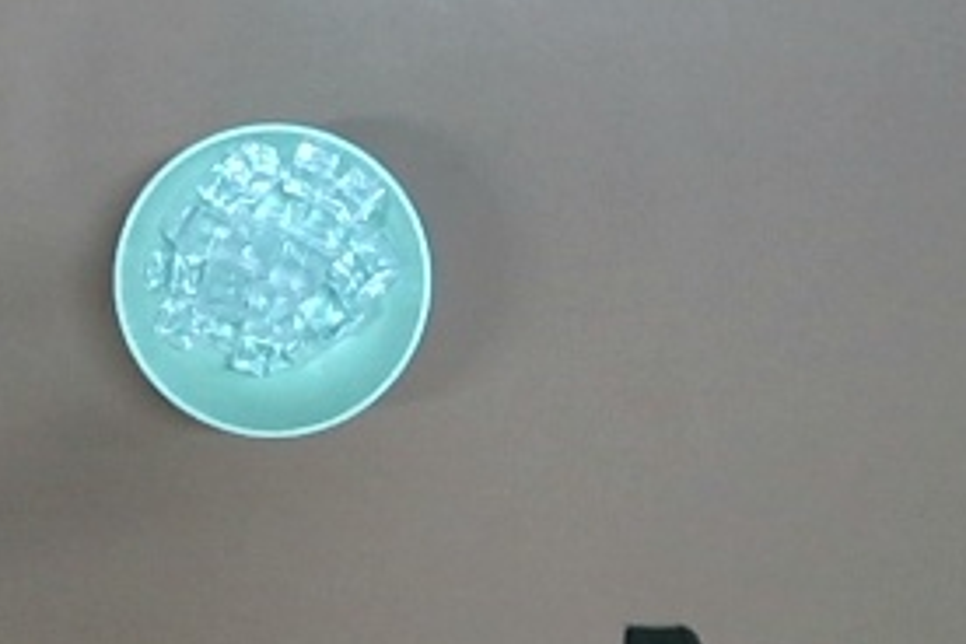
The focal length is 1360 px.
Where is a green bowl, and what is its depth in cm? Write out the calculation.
Pixel: (320, 393)
Opposite edges: (117, 280), (428, 280)
Size in pixels = 428 - 117 = 311 px
Real size ≈ 13.4 cm
Distance from the camera = focal length × real size / size in pixels = 1360 × 13.4 / 311 = 58.6 cm
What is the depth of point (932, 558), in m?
0.644
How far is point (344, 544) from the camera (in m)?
0.637
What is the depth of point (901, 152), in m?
0.628
